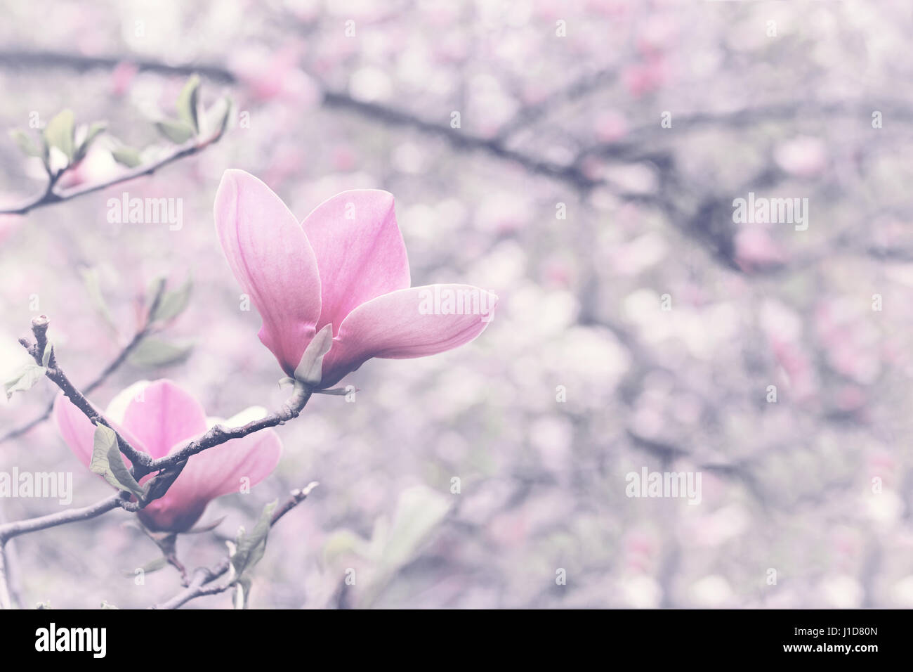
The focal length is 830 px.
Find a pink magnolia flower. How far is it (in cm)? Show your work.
Pixel: (338, 280)
Edge pixels: (215, 216), (462, 343)
Size in pixels = sqrt((462 - 215)^2 + (343 - 216)^2) = 278 px
Actual size ≈ 9.8 cm
Depth = focal length * actual size / size in pixels = 830 * 9.8 / 278 = 29.3 cm
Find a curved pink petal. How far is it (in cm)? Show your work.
Pixel: (270, 262)
Edge pixels: (233, 169), (300, 358)
Size in pixels = sqrt((300 - 233)^2 + (358 - 169)^2) = 201 px
Actual size ≈ 6.9 cm
Depth = focal length * actual size / size in pixels = 830 * 6.9 / 201 = 28.5 cm
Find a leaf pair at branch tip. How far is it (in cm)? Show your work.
Pixel: (248, 553)
Edge pixels: (234, 606), (270, 502)
Size in pixels = sqrt((270 - 234)^2 + (606 - 502)^2) = 110 px
Actual size ≈ 4.3 cm
Depth = focal length * actual size / size in pixels = 830 * 4.3 / 110 = 32.4 cm
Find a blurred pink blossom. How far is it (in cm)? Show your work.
Pixel: (165, 434)
Edge pixels: (54, 401), (258, 482)
Size in pixels = sqrt((258 - 54)^2 + (482 - 401)^2) = 219 px
Actual size ≈ 9.0 cm
Depth = focal length * actual size / size in pixels = 830 * 9.0 / 219 = 34.1 cm
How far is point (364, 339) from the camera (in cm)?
29.8
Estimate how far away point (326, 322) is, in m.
0.309
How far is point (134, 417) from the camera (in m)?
0.337
